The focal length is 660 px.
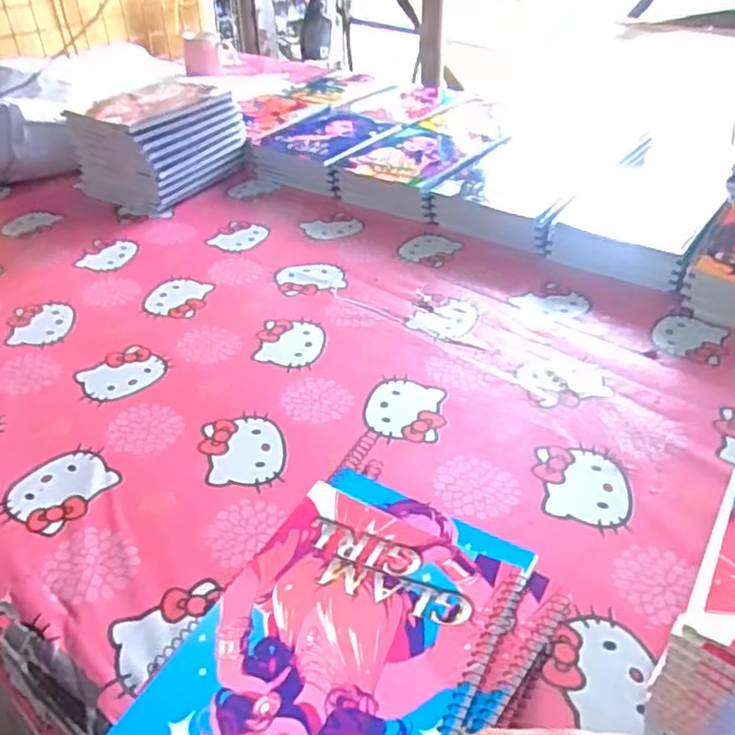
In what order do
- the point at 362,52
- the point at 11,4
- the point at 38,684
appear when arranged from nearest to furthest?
1. the point at 38,684
2. the point at 11,4
3. the point at 362,52

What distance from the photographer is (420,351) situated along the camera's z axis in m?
0.67

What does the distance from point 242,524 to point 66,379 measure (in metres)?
0.27

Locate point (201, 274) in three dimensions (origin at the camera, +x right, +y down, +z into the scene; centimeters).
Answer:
(-20.0, -11.2, 80.4)

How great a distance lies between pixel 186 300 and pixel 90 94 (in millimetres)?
788

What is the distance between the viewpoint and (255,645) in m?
0.37

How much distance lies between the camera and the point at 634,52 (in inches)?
69.04

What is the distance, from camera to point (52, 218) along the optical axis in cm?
92.8

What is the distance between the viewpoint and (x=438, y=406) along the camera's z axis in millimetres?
606

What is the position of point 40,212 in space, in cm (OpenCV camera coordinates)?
(-46.0, -21.8, 93.6)

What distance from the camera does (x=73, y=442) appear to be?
1.877 feet

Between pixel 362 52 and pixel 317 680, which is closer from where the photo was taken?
pixel 317 680

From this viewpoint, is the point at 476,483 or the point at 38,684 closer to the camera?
the point at 38,684

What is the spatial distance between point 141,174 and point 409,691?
2.571 feet

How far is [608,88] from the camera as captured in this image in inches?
72.39

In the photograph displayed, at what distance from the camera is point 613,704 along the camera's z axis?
0.39 m

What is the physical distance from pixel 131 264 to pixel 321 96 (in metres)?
0.58

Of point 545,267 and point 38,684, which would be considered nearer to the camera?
point 38,684

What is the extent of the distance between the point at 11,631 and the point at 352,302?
453 millimetres

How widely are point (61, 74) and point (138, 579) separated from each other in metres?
1.21

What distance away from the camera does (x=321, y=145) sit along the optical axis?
101.5 cm

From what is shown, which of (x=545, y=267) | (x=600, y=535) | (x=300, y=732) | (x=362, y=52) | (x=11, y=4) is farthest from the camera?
(x=362, y=52)

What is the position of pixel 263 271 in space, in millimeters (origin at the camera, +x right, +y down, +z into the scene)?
(-126, -117, 808)
